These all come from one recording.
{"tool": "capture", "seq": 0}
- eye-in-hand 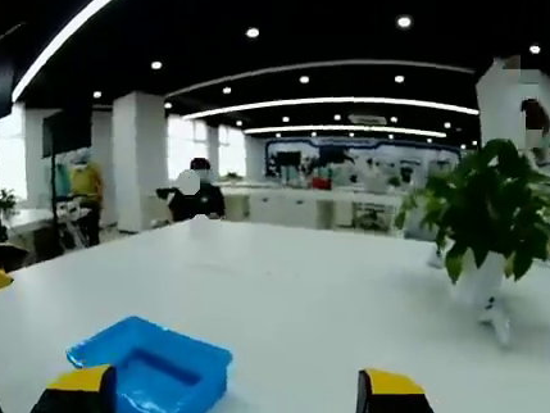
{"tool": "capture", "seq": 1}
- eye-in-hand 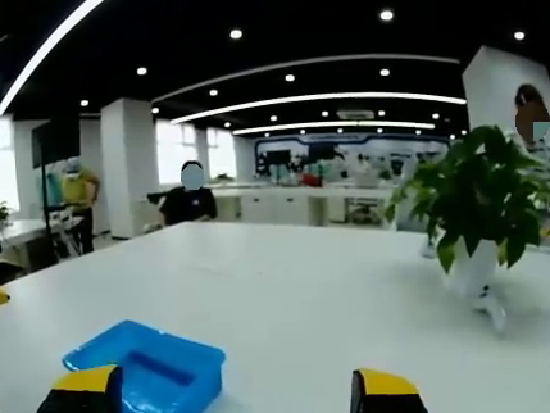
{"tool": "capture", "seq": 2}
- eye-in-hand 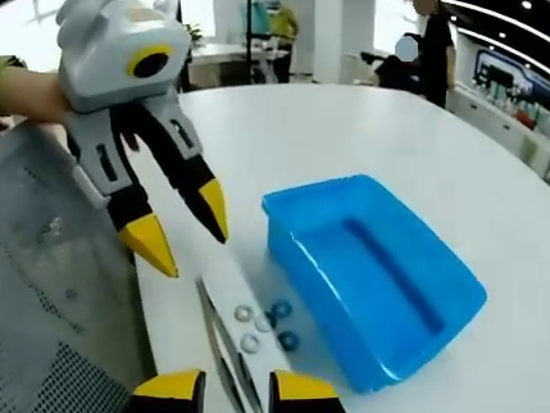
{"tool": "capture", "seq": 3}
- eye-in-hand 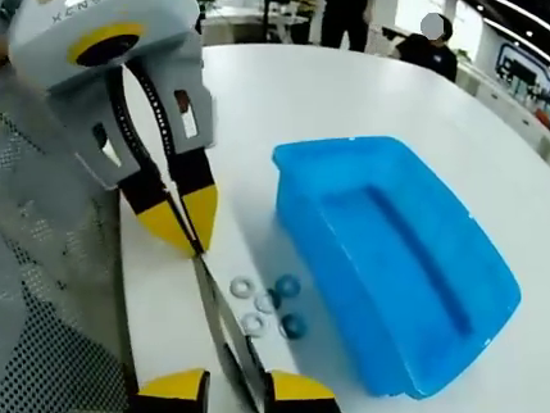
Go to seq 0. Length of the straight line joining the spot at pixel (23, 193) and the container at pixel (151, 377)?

Just about 446.1 cm.

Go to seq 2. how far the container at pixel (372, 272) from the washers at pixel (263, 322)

Estimated: 11.1 cm.

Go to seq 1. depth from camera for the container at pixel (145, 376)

The depth is 26.1 cm.

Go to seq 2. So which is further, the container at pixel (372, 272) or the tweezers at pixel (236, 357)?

The container is further away.

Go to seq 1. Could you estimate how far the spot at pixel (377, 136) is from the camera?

525.1 cm or so.

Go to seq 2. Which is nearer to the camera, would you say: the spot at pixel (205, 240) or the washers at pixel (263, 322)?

The washers at pixel (263, 322) is closest.

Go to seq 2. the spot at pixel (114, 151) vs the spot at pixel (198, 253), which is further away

The spot at pixel (198, 253), it's more distant.

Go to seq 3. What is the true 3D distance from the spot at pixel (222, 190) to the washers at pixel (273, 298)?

Roughly 10.5 cm in a straight line.

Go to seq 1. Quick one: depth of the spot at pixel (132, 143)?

Roughly 371.9 cm.

